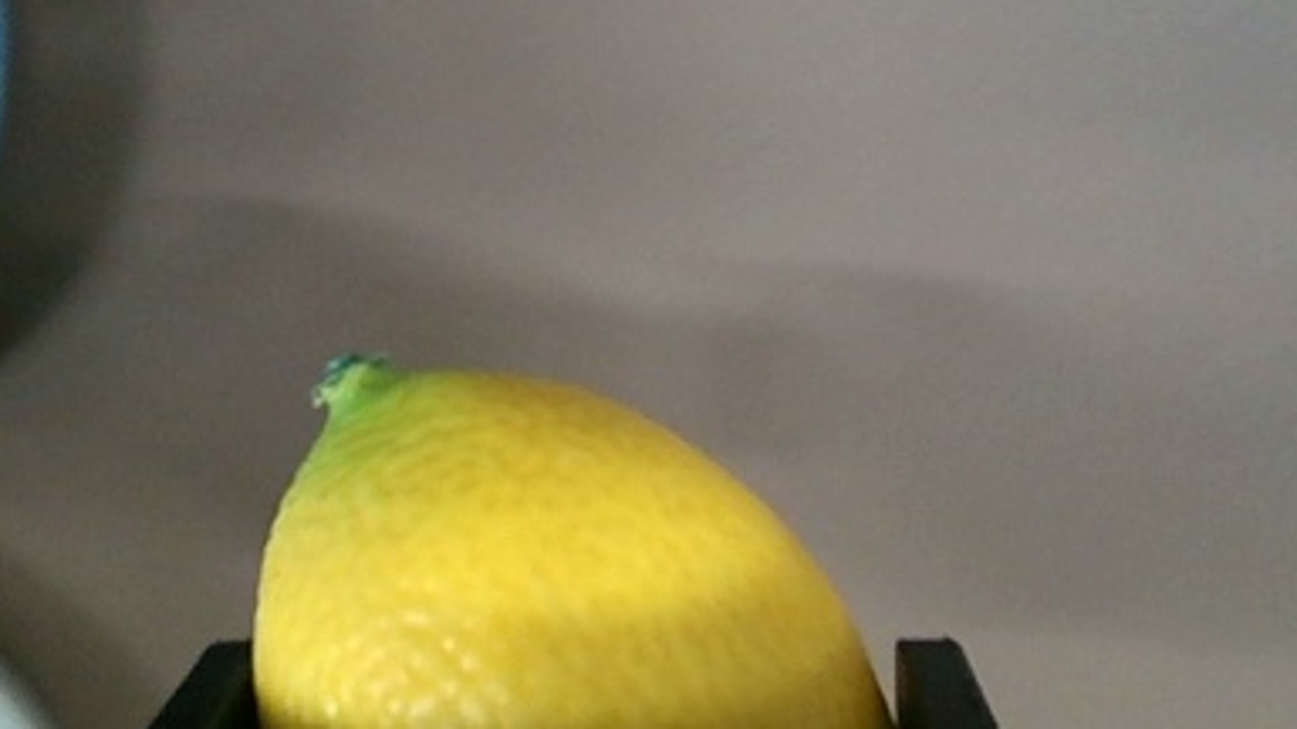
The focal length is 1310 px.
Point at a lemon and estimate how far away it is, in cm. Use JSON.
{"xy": [579, 720], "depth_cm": 12.1}
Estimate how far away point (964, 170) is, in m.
0.220
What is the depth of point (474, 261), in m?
0.232
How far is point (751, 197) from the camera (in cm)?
22.5
